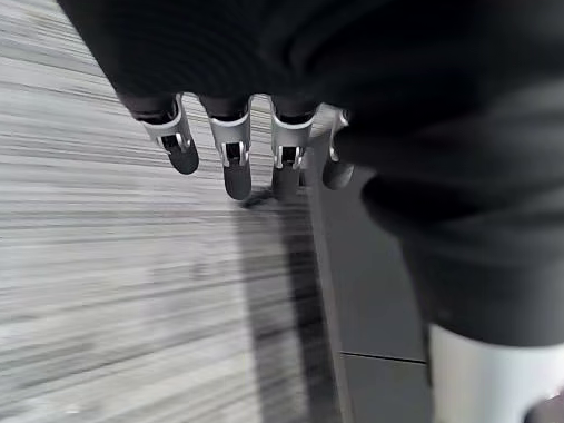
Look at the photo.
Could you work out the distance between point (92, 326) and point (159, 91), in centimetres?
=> 61.8 cm
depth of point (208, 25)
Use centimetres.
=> Roughly 6.7 cm from the viewpoint.
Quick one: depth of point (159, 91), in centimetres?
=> Point (159, 91) sits about 9.2 cm away.
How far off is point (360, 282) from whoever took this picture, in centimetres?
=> It's roughly 49.7 cm from the lens.
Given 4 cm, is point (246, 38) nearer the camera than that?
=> No.
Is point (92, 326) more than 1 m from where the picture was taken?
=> No.
